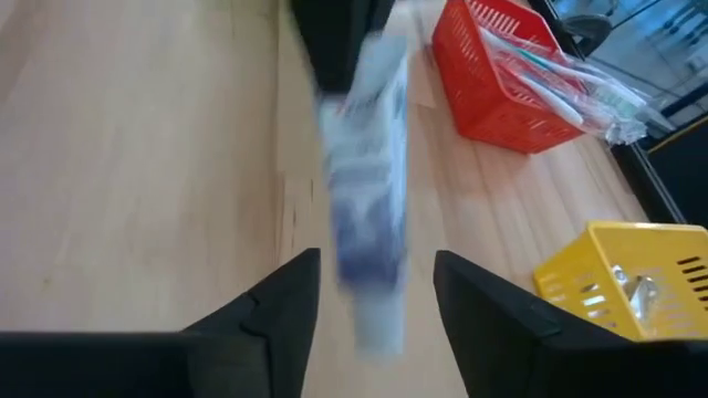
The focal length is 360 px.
**camera fixed. does the yellow basket @ [657, 250] move left or right to get centred horizontally?**
left

**Is the direct distance between the white-and-blue toothpaste tube and the gripper's fingertips over 8 centimeters? Yes or no?**
no

**Relative to where the yellow basket @ [657, 250] is, is the white-and-blue toothpaste tube closer to the lens or farther from it?**
closer

**Down or up in the picture: which way must the white-and-blue toothpaste tube go to end up at the yellow basket @ [657, 250]?**
down

